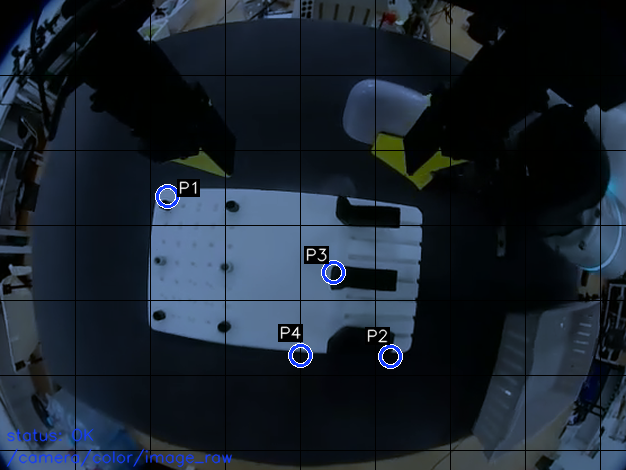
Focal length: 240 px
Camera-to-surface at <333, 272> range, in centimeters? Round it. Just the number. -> 19
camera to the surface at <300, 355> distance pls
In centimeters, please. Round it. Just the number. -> 22
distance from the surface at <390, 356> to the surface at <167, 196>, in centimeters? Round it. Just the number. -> 31
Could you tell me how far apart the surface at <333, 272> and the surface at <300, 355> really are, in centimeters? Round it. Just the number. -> 10
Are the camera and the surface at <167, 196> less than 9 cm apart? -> Nope.
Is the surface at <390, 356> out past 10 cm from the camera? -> Yep.
